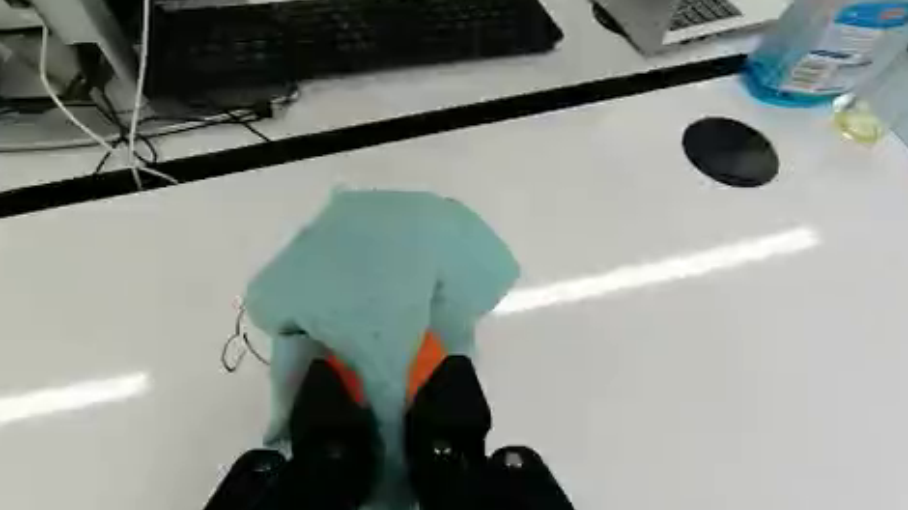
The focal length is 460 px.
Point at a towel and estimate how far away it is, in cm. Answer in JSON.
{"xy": [391, 265], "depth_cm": 14.6}
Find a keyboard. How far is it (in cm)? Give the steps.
Pixel: (213, 49)
Edge pixels: (150, 56), (554, 23)
Apparent size = √((554 - 150)² + (56 - 23)²) = 405 px
True size ≈ 43.6 cm
Depth = focal length × true size / apparent size = 460 × 43.6 / 405 = 49.5 cm
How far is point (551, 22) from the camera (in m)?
0.512
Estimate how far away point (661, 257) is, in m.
0.403
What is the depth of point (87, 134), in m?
0.441
